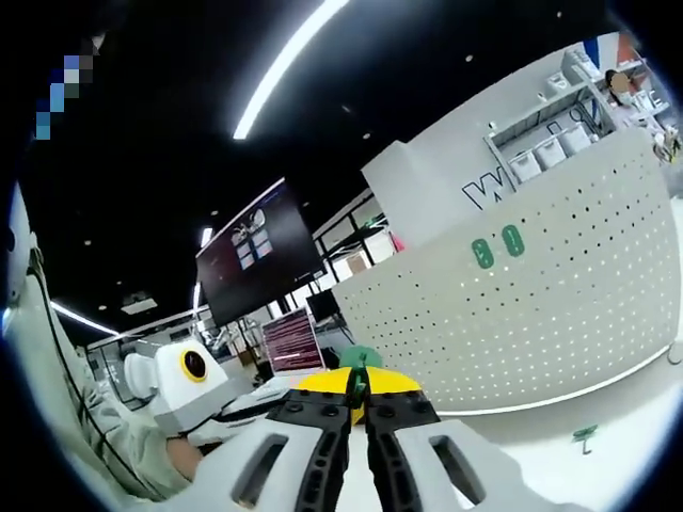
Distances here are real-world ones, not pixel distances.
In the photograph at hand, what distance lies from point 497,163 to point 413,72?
4.594 feet

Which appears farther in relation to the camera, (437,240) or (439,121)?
(439,121)

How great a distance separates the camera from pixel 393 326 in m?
0.432

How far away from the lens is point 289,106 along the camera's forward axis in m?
1.738

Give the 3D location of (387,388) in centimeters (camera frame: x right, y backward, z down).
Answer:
(1.4, -8.8, 5.6)

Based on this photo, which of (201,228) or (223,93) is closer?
(223,93)

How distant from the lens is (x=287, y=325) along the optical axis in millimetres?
817

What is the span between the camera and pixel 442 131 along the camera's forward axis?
7.810 feet

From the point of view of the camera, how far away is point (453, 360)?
0.357 meters

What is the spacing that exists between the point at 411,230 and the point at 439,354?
8.533 feet

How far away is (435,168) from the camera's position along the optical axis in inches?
100.99

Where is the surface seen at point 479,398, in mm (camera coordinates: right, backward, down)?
(239, -329, 262)

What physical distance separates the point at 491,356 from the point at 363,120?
269.6 cm

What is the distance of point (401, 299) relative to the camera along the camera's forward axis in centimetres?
40.4

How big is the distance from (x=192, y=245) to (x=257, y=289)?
3.266 m

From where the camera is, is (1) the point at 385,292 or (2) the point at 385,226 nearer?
(1) the point at 385,292

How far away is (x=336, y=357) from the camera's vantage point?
8.386 feet

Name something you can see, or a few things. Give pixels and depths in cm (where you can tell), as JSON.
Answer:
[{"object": "large dark screen", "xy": [256, 251], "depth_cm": 72.0}, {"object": "white table", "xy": [630, 427]}, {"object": "plate", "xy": [397, 382]}]
